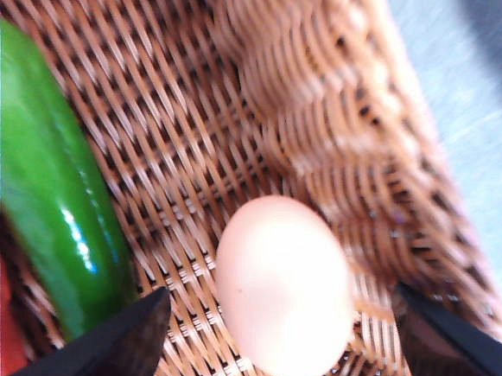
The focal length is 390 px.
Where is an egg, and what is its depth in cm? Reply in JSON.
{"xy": [283, 287], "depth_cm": 11.9}
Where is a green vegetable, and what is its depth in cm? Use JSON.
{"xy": [56, 209], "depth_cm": 11.0}
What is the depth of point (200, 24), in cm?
13.9
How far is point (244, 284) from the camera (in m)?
0.12
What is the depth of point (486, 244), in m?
0.18
